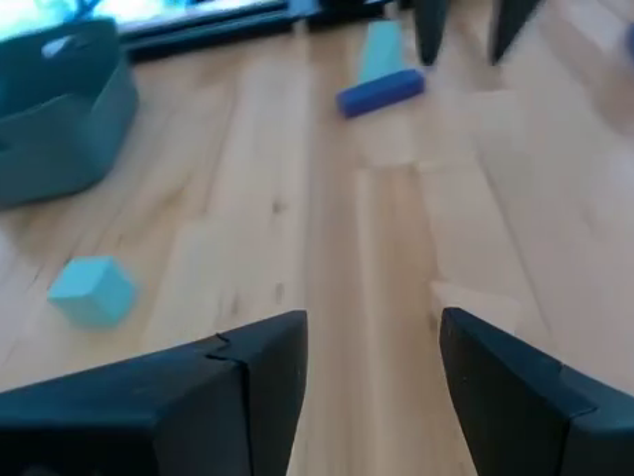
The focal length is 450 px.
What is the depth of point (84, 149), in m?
0.356
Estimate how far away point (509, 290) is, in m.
0.236
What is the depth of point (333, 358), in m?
0.228
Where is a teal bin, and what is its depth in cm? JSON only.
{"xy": [17, 130], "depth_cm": 31.8}
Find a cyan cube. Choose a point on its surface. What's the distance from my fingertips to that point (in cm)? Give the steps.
Where the fingertips would meet: pixel (373, 330), depth ≈ 11.0 cm
Cyan cube: pixel (94, 290), depth ≈ 25.1 cm
Ahead = object depth - fingertip depth = 25.1 - 11.0 = 14.1 cm
Right of the fingertips ≈ -14.4 cm
Down from the fingertips ≈ 0.2 cm
Straight-line distance = sqrt(ahead^2 + right^2 + down^2) = sqrt(14.1^2 + (-14.4)^2 + 0.2^2) = 20.2 cm
